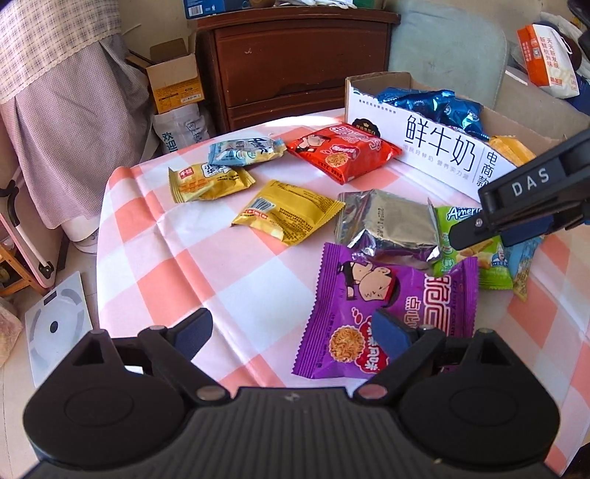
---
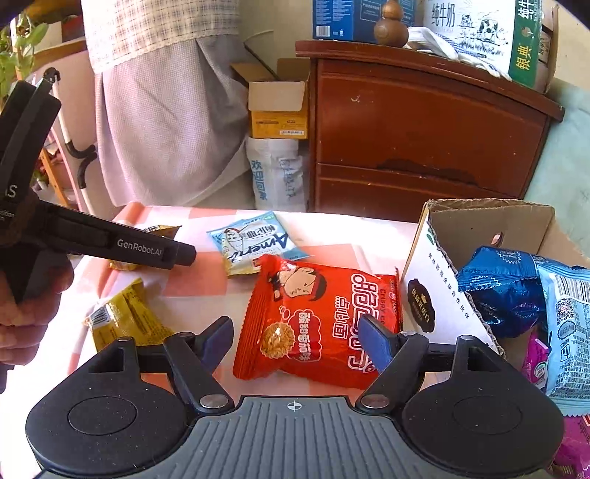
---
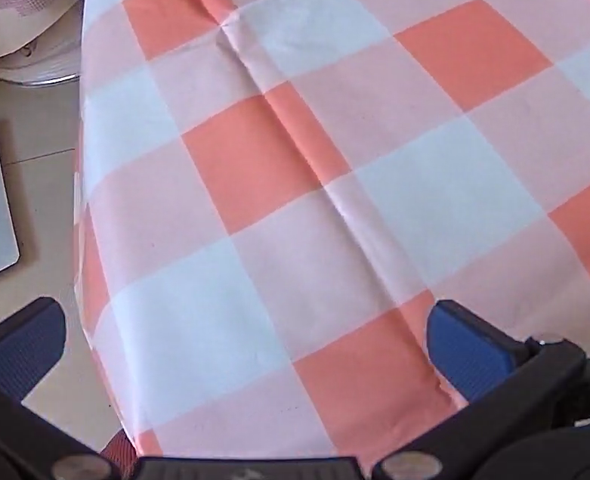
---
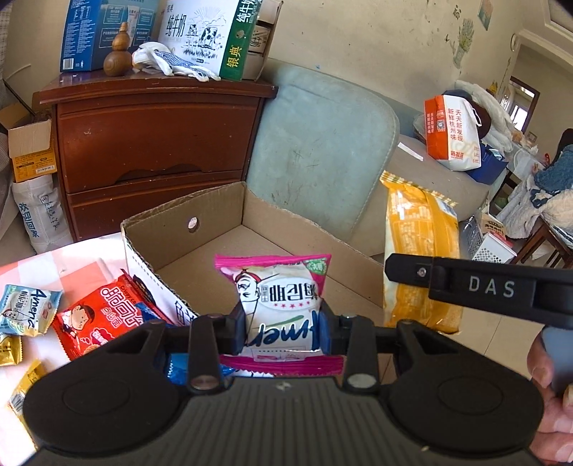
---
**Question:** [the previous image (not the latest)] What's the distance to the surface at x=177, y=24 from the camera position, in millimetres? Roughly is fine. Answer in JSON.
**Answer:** {"estimate_mm": 275}

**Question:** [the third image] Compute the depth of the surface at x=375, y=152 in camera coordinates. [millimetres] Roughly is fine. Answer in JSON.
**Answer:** {"estimate_mm": 227}

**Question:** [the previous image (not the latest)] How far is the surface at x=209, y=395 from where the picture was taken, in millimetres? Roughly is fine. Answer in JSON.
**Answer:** {"estimate_mm": 196}

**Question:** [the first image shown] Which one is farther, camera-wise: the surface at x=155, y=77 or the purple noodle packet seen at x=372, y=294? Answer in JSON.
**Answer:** {"estimate": "surface at x=155, y=77"}

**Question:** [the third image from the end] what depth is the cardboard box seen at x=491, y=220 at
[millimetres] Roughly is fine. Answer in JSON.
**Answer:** {"estimate_mm": 179}

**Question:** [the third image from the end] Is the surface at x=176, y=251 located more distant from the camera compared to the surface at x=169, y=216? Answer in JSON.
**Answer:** {"estimate": false}

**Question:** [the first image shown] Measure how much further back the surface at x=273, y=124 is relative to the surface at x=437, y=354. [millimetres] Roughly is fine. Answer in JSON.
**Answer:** {"estimate_mm": 304}

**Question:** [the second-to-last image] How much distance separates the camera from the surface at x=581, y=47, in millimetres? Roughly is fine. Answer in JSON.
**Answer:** {"estimate_mm": 238}

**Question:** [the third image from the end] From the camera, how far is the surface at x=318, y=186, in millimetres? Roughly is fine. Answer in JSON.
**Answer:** {"estimate_mm": 513}

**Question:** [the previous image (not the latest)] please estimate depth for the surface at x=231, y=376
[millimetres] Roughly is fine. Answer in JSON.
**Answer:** {"estimate_mm": 198}

